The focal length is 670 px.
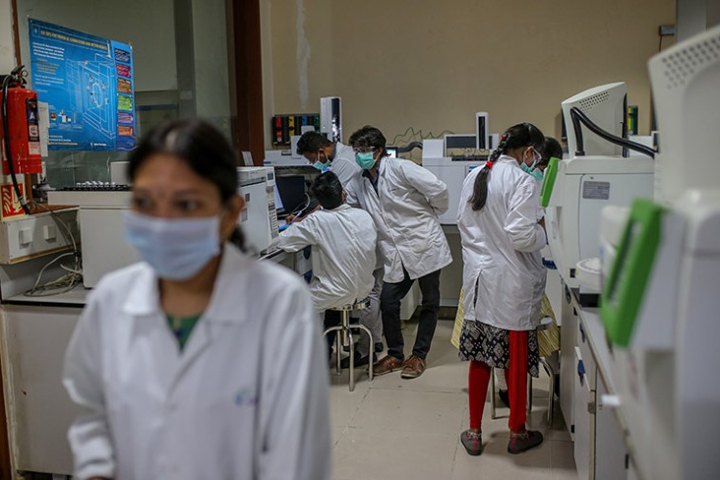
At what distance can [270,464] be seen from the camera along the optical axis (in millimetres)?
1046

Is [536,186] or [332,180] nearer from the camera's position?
[536,186]

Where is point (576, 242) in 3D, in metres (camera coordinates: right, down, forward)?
(0.69, 0.01, 2.14)

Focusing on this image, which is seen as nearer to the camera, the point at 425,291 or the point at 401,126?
the point at 425,291

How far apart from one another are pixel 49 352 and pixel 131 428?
164 centimetres

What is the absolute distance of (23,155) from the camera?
8.15 feet

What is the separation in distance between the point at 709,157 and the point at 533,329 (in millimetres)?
1582

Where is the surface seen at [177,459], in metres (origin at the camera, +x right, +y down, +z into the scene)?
(-0.29, 0.35, 1.06)

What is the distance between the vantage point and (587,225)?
2114mm

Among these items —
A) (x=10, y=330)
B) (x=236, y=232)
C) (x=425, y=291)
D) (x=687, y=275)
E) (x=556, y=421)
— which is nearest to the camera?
(x=687, y=275)

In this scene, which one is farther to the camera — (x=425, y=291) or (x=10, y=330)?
(x=425, y=291)

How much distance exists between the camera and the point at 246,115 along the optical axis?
16.9ft

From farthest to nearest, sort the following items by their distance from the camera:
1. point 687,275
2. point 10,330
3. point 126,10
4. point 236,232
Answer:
point 126,10 → point 10,330 → point 236,232 → point 687,275

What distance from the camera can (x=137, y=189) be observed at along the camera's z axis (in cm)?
107

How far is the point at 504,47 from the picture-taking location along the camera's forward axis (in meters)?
4.95

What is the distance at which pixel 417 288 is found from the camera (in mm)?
4884

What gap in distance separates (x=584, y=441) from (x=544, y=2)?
3.60m

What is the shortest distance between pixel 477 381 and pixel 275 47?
3.47m

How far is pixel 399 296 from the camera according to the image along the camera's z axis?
3895 mm

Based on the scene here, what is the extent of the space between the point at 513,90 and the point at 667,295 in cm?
424

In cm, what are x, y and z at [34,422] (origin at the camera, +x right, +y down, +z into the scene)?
(-125, 70, 256)

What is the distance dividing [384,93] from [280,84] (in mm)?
852

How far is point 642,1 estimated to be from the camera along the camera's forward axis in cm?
471
